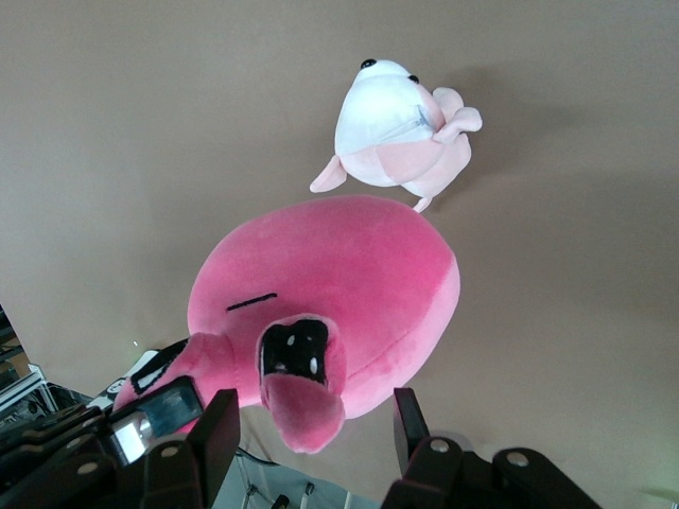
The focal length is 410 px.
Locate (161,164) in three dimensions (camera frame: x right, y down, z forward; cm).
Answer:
(-31.2, -15.8, 70.6)

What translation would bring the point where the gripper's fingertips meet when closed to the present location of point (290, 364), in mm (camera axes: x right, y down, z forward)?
(-10, -16, 0)

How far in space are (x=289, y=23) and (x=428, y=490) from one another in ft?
1.82

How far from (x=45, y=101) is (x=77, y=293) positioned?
46.2 centimetres

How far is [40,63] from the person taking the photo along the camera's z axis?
72.8 centimetres

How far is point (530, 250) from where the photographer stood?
19.90 inches

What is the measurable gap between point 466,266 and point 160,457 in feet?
1.61

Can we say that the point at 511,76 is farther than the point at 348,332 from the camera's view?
Yes

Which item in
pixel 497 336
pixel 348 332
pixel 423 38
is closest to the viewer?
pixel 348 332

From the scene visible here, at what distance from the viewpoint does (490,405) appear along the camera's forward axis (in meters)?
0.62

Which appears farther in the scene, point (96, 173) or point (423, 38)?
point (96, 173)

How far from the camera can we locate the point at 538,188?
0.47m

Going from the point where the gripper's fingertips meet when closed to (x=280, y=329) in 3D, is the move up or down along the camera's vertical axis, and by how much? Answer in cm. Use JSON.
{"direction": "up", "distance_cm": 2.9}

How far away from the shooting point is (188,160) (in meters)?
0.68

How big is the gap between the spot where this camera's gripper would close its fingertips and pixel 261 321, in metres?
0.05

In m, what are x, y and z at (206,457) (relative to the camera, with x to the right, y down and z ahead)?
(-0.040, 0.059, 0.120)

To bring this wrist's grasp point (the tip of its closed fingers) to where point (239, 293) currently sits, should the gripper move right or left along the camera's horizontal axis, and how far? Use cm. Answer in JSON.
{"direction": "left", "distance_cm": 4.1}

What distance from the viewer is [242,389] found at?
0.19 m

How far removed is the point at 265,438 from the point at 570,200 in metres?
0.79

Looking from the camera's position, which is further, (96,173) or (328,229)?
(96,173)

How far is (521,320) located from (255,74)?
49.2cm

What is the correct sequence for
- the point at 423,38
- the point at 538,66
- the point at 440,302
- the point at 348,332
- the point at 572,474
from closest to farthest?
the point at 348,332
the point at 440,302
the point at 538,66
the point at 423,38
the point at 572,474

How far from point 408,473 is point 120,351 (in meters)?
1.12

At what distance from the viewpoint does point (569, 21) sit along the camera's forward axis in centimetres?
39.8

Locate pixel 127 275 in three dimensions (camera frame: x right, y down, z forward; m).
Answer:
(-0.463, 0.041, 0.882)

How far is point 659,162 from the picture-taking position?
16.33 inches

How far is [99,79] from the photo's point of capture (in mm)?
686
